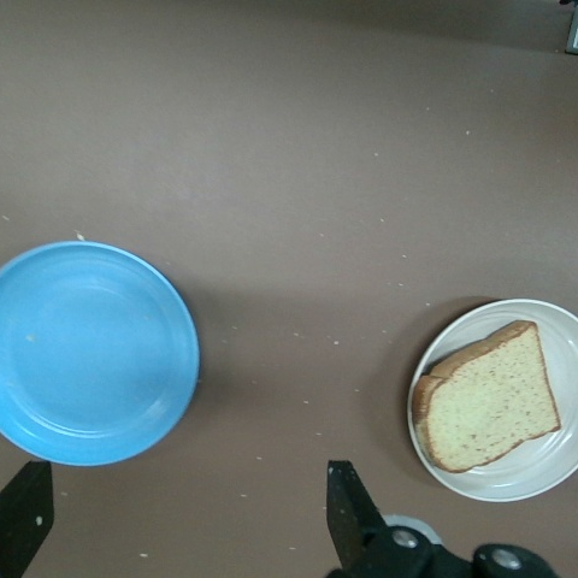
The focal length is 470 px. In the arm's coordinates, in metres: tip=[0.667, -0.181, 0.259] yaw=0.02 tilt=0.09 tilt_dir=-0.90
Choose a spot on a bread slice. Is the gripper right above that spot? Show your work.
Bread slice: at (483, 402)
Where the gripper would land: (193, 323)
Error right in the picture ≈ 0.262 m
Error up in the picture ≈ -0.083 m
Picture right, in the arm's axes = (cos(yaw), sin(yaw)) = (cos(0.02), sin(0.02)) = (1.000, 0.020)
Picture up, in the arm's axes = (-sin(yaw), cos(yaw)) = (-0.020, 1.000)
Move = error right * picture right + error up * picture up = 0.262 * (1.000, 0.020) + (-0.083) * (-0.020, 1.000) = (0.264, -0.078) m
New position = tip + move = (0.667, -0.181) + (0.264, -0.078) = (0.931, -0.259) m
Distance to move = sqrt(0.264^2 + (-0.078)^2) = 0.275 m
Lined up (within 0.02 m)? 0.275 >= 0.02, so no
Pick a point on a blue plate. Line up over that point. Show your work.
Blue plate: at (81, 342)
Where the gripper would land: (193, 323)
Error right in the picture ≈ -0.100 m
Error up in the picture ≈ -0.019 m
Picture right, in the arm's axes = (cos(yaw), sin(yaw)) = (cos(0.02), sin(0.02)) = (1.000, 0.020)
Picture up, in the arm's axes = (-sin(yaw), cos(yaw)) = (-0.020, 1.000)
Move = error right * picture right + error up * picture up = -0.100 * (1.000, 0.020) + (-0.019) * (-0.020, 1.000) = (-0.100, -0.021) m
New position = tip + move = (0.667, -0.181) + (-0.100, -0.021) = (0.567, -0.202) m
Distance to move = sqrt((-0.100)^2 + (-0.021)^2) = 0.102 m
Lined up already (within 0.02 m)? 0.102 >= 0.02, so no
